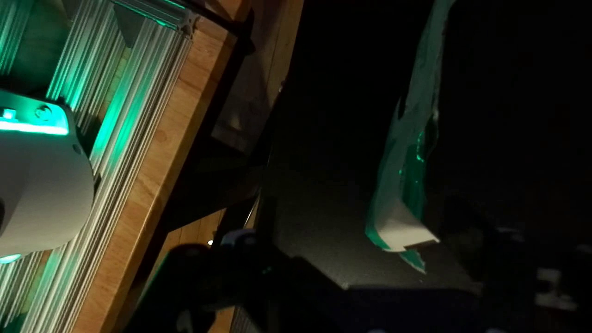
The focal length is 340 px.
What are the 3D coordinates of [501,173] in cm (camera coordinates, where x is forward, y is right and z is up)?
(31.4, 18.7, -0.5)

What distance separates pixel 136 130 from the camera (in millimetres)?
360

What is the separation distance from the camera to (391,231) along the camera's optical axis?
0.549 feet

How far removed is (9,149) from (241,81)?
0.88 m

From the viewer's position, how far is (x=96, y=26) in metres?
0.35

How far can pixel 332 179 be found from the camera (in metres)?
0.34

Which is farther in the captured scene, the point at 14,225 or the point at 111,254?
the point at 111,254

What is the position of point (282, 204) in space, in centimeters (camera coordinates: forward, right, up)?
(35.4, -1.7, -3.8)

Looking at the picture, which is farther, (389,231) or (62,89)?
(62,89)

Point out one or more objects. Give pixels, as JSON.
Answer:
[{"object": "packet", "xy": [392, 184]}]

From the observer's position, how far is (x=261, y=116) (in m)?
1.13

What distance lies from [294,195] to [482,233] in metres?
0.23

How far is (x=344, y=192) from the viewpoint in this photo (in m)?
0.34

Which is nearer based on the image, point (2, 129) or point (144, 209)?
point (2, 129)

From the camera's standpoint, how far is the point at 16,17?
13.86 inches

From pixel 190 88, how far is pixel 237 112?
2.513ft

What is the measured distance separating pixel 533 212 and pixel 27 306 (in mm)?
564

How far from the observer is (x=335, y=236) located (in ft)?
1.14
